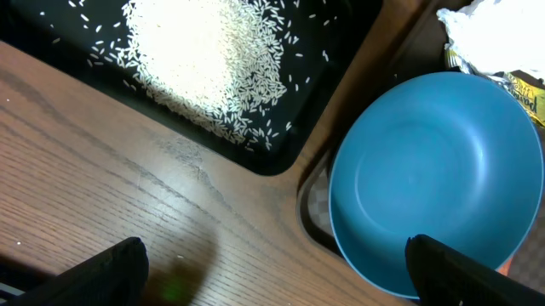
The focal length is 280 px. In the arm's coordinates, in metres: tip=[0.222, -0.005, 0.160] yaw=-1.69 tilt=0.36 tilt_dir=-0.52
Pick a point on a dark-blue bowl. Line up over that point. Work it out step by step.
Dark-blue bowl: at (438, 174)
Spot straight below the gripper: (249, 174)
Offset right in the image ~ 0.197 m
Offset up in the image ~ -0.010 m
Image right, in the arm's axes = (cos(yaw), sin(yaw)) = (cos(-1.69), sin(-1.69)) = (-0.119, -0.993)
Image up, in the arm's axes = (-sin(yaw), cos(yaw)) = (0.993, -0.119)
Move = offset right * image right + offset up * image up = 0.197 * (-0.119, -0.993) + (-0.010) * (0.993, -0.119) = (-0.033, -0.194) m
Target = tip + move = (0.222, -0.005) + (-0.033, -0.194) = (0.189, -0.199) m
Length of the move = sqrt((-0.033)**2 + (-0.194)**2) = 0.197 m
Lined up to begin with (within 0.02 m)? 0.197 >= 0.02, so no
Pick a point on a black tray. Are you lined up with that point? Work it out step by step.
Black tray: at (27, 32)
Spot straight below the gripper: (249, 174)
Offset right in the image ~ -0.175 m
Offset up in the image ~ 0.111 m
Image right, in the arm's axes = (cos(yaw), sin(yaw)) = (cos(-1.69), sin(-1.69)) = (-0.119, -0.993)
Image up, in the arm's axes = (-sin(yaw), cos(yaw)) = (0.993, -0.119)
Move = offset right * image right + offset up * image up = -0.175 * (-0.119, -0.993) + 0.111 * (0.993, -0.119) = (0.131, 0.161) m
Target = tip + move = (0.222, -0.005) + (0.131, 0.161) = (0.353, 0.156) m
Length of the move = sqrt(0.131**2 + 0.161**2) = 0.208 m
Lined up (within 0.02 m)? 0.208 >= 0.02, so no
